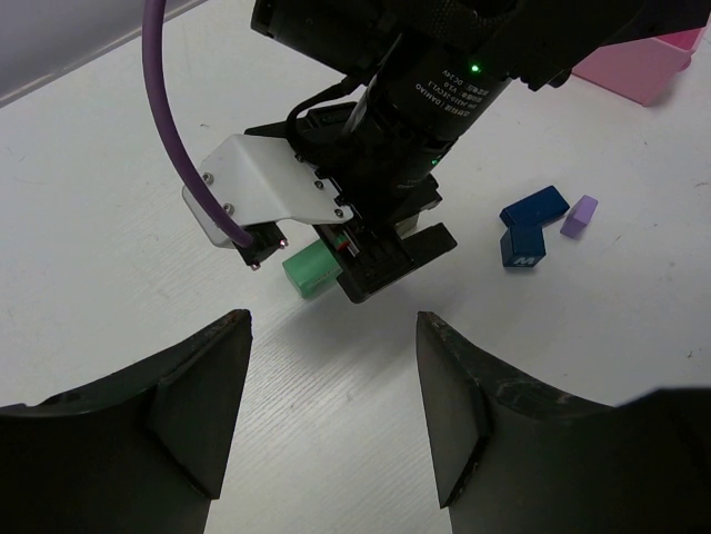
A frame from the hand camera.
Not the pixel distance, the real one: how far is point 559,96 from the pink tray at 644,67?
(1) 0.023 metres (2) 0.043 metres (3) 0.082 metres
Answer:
3
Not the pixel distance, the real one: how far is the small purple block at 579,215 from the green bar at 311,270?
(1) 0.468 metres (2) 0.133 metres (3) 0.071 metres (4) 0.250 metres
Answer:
4
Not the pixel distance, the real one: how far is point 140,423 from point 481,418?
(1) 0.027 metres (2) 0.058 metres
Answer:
2
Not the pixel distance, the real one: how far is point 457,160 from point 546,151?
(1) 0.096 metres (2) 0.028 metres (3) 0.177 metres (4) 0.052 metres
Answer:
1
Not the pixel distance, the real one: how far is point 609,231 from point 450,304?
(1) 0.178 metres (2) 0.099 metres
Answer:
1
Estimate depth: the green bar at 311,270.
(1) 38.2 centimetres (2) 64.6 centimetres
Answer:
1
